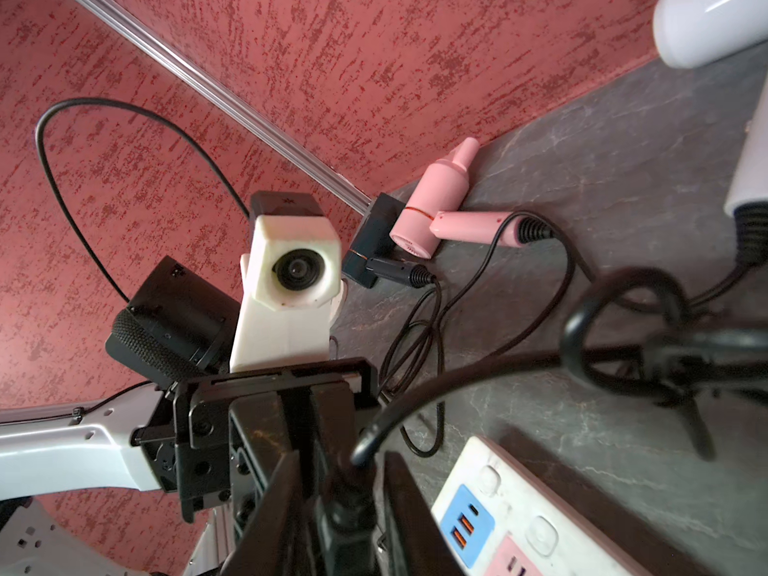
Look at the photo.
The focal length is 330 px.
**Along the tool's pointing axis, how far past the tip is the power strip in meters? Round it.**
0.05 meters

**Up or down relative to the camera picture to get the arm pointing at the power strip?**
down

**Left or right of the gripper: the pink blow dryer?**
right

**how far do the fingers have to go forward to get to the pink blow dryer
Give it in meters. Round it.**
0.36 meters

